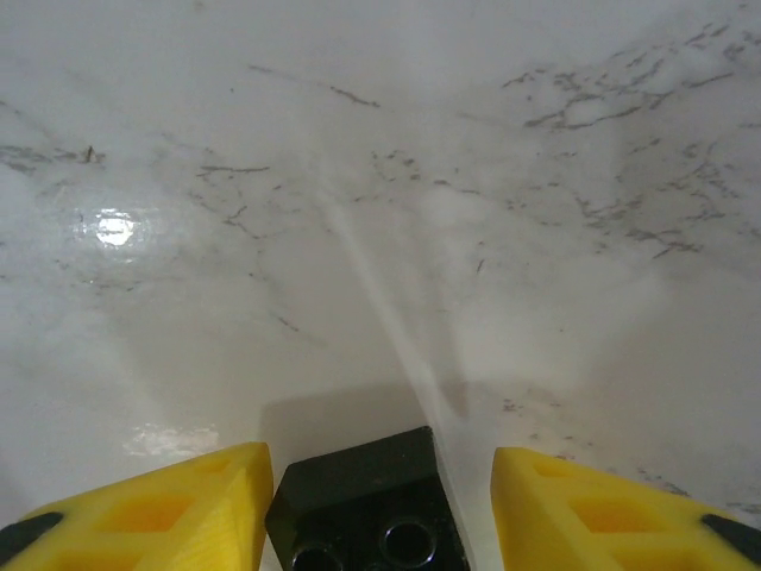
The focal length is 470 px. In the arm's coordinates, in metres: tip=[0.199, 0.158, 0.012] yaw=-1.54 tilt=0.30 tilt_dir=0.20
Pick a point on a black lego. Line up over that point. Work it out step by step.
Black lego: at (358, 493)
Spot straight below the gripper: (383, 470)
Error right in the image ≈ -0.003 m
Error up in the image ≈ 0.003 m
Image right, in the arm's axes = (cos(yaw), sin(yaw)) = (cos(-1.54), sin(-1.54)) = (0.031, -1.000)
Image up, in the arm's axes = (-sin(yaw), cos(yaw)) = (1.000, 0.031)
Move = error right * image right + error up * image up = -0.003 * (0.031, -1.000) + 0.003 * (1.000, 0.031) = (0.003, 0.003) m
Target = tip + move = (0.199, 0.158) + (0.003, 0.003) = (0.202, 0.161) m
Length of the move = sqrt(0.003^2 + 0.003^2) = 0.004 m
Lined up before the move (within 0.02 m)? 0.004 < 0.02, so yes
